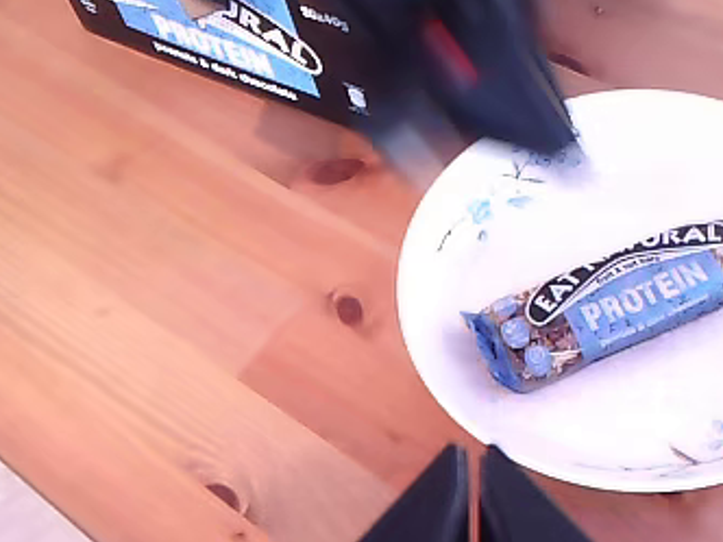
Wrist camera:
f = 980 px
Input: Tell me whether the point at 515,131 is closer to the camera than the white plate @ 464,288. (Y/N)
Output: Y
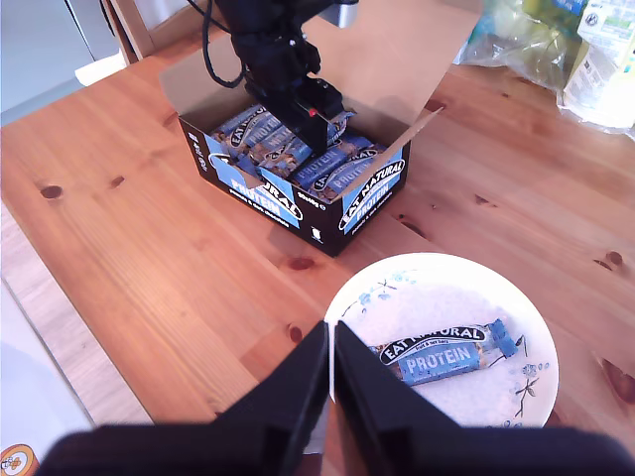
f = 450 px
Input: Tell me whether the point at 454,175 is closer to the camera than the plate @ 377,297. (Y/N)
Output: N
